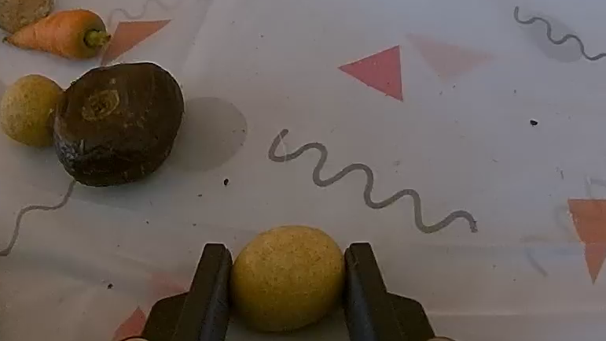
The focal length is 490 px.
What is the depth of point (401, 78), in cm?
16.9
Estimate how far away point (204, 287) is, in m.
0.099
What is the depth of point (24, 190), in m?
0.143
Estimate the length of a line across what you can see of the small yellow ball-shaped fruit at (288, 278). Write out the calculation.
True size ~ 2.6 cm
Edge pixels: (288, 225), (288, 333)
Size in pixels = 333 - 225 = 108 px
